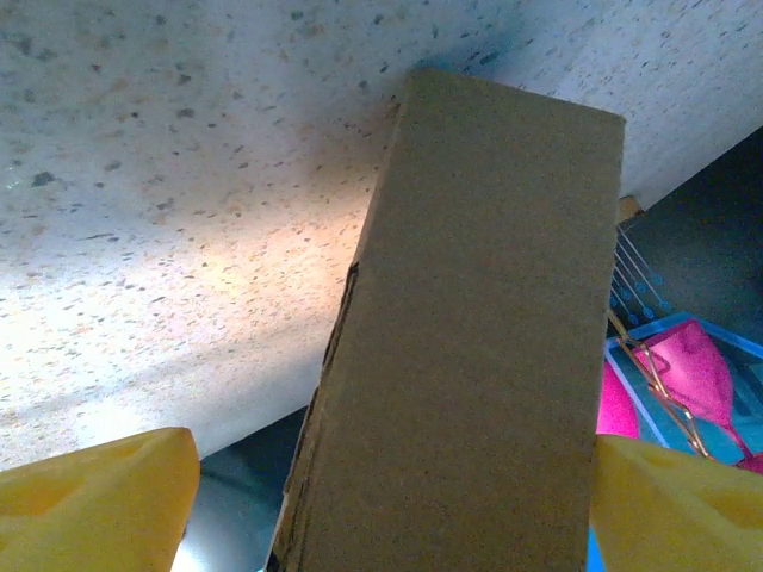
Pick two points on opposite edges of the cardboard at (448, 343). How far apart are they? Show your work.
Real size ≈ 5.3 cm
Endpoints: (338, 317), (600, 381)
Apparent size = √((600 − 338)² + (381 − 317)²) = 270 px
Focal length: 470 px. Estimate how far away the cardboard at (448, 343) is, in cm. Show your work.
Depth = focal length × real size / apparent size = 470 × 5.3 / 270 = 9.2 cm
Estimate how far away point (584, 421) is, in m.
0.088
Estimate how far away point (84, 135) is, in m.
0.081
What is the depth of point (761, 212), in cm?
47.6
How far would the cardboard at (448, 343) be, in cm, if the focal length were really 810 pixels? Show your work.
Depth = focal length × real size / apparent size = 810 × 5.3 / 270 = 15.9 cm
